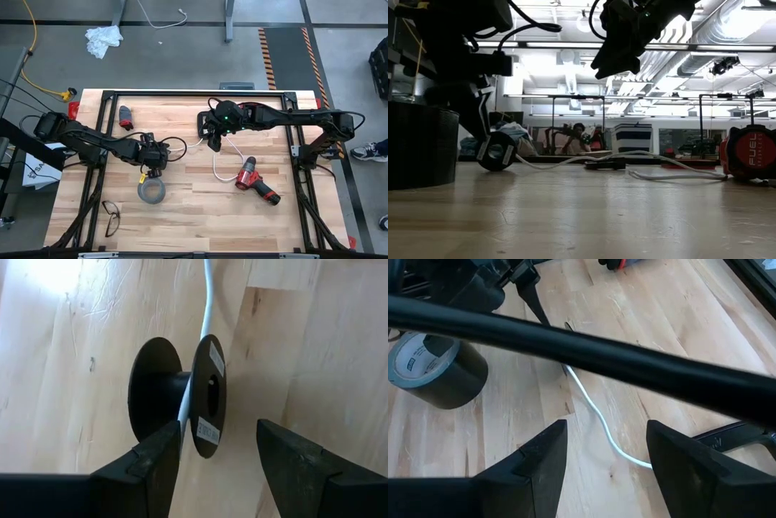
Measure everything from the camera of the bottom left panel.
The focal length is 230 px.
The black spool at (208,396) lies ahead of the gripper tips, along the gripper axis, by 17 millimeters.
